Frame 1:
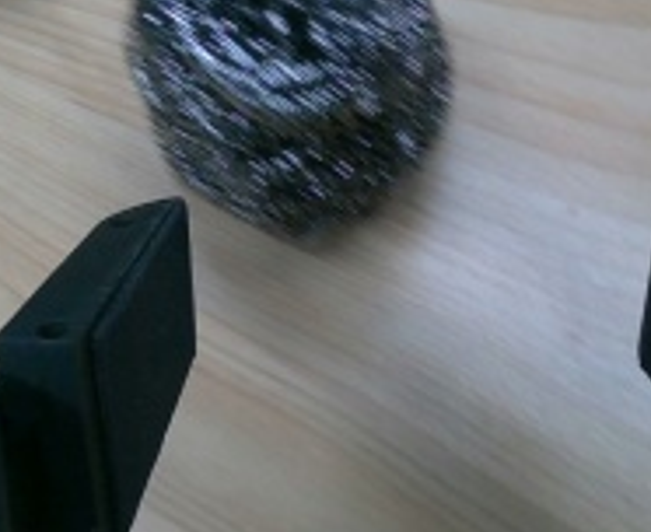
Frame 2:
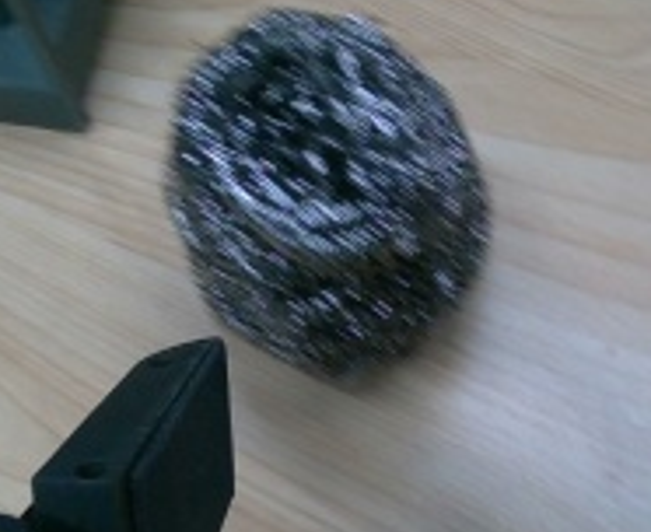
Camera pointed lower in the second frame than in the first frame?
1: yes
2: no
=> 2: no
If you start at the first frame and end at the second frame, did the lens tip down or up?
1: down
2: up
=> 2: up
